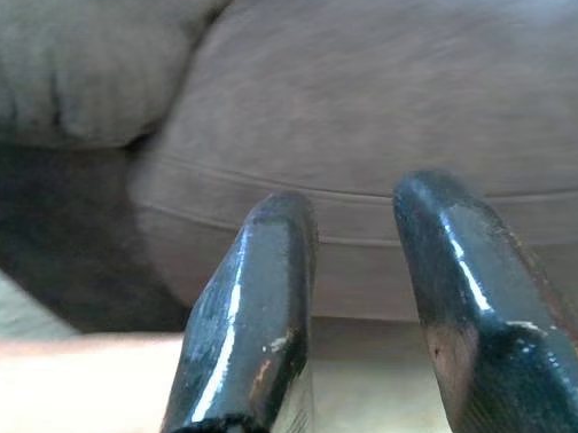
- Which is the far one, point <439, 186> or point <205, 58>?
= point <205, 58>
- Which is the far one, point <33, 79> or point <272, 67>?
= point <272, 67>
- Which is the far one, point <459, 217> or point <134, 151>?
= point <134, 151>
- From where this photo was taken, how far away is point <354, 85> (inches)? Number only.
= 13.3
